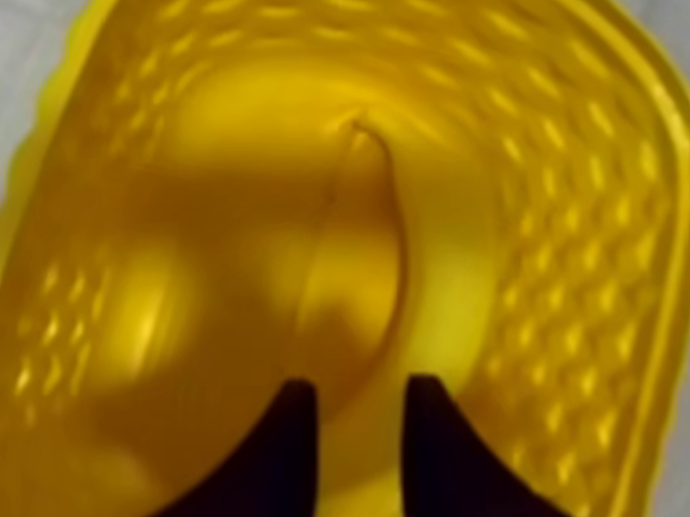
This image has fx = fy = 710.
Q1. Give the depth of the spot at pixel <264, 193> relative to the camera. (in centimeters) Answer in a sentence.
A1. The distance between the lens and the spot at pixel <264, 193> is 25.9 centimeters.

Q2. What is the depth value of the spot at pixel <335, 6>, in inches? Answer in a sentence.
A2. The distance between the lens and the spot at pixel <335, 6> is 8.9 inches.

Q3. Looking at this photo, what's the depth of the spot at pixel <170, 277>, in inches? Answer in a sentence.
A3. In this image, the depth of the spot at pixel <170, 277> is roughly 9.7 inches.

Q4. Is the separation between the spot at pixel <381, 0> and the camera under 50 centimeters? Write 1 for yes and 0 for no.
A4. 1

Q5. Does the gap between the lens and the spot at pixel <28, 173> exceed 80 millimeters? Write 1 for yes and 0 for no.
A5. 1

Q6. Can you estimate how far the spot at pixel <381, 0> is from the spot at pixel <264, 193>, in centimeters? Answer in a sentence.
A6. A string stretched from the spot at pixel <264, 193> to the spot at pixel <381, 0> would measure 8.2 centimeters.

